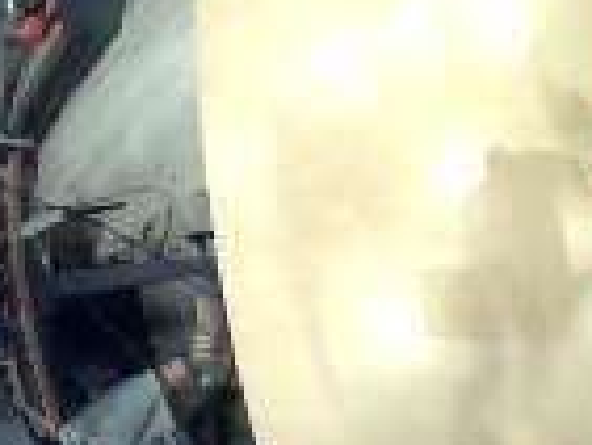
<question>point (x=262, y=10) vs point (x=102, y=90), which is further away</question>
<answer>point (x=102, y=90)</answer>
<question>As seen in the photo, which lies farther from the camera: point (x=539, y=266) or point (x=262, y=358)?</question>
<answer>point (x=262, y=358)</answer>
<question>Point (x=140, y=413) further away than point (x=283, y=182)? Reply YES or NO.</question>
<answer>YES</answer>
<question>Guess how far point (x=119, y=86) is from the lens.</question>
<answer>approx. 1935 millimetres</answer>
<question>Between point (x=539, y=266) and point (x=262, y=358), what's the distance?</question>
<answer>approx. 236 millimetres</answer>
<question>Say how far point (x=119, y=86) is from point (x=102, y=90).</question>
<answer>approx. 305 millimetres</answer>
